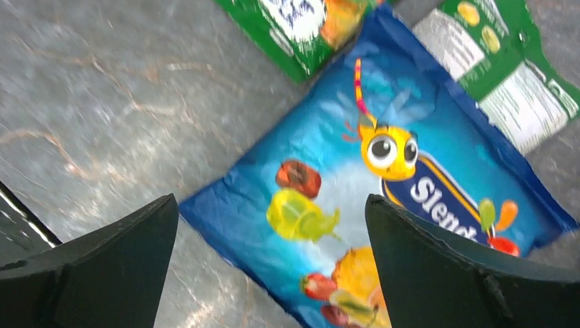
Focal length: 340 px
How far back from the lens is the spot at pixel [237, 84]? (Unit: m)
Depth: 0.253 meters.
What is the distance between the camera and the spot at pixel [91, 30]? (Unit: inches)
It's 9.7 inches away.
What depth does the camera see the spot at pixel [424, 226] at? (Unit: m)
Roughly 0.106 meters.
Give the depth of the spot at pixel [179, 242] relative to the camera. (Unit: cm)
Looks like 24.8 centimeters.
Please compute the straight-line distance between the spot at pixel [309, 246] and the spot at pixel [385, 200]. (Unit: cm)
Straight line: 8.9 centimeters.
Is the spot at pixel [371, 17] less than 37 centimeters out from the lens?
yes
